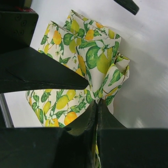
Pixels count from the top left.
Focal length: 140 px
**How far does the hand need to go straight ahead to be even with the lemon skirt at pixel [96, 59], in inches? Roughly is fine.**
about 1 inch

